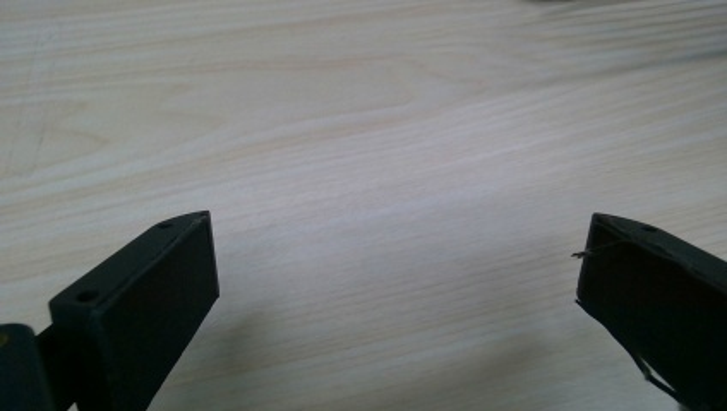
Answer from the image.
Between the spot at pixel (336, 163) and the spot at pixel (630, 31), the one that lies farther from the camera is the spot at pixel (630, 31).
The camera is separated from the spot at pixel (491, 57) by 16 cm.
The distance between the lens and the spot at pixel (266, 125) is 14 cm.
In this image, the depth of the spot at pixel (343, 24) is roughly 17 cm.
